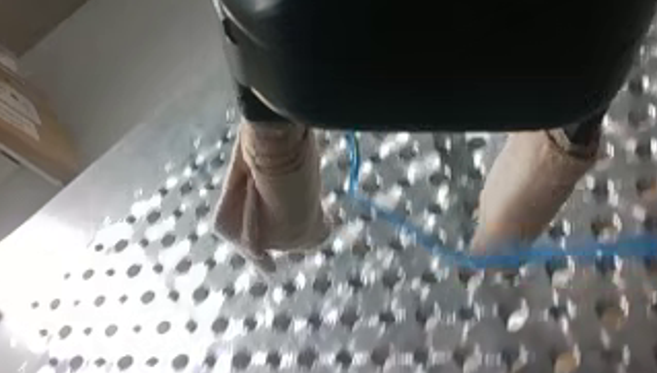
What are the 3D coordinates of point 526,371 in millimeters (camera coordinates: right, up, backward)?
(57, -54, -178)

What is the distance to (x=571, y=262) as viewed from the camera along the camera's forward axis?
189 millimetres

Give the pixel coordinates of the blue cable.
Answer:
(567,254)

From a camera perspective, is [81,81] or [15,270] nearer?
[15,270]

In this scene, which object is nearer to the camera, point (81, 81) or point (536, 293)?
point (536, 293)

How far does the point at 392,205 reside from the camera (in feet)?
0.775

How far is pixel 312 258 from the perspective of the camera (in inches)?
9.47

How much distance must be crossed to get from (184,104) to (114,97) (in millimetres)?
1553

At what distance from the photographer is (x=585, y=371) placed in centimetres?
17.0

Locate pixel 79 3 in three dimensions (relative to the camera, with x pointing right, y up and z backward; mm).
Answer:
(-892, 658, -2329)

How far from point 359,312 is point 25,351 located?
0.543 ft

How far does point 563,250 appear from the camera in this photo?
0.633ft

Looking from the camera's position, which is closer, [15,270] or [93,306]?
[93,306]

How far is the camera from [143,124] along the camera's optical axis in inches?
13.78

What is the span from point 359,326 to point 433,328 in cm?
2.7

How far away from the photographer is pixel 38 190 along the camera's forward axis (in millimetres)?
1507

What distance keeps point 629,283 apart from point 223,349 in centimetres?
14.3

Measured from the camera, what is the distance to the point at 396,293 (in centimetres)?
21.4
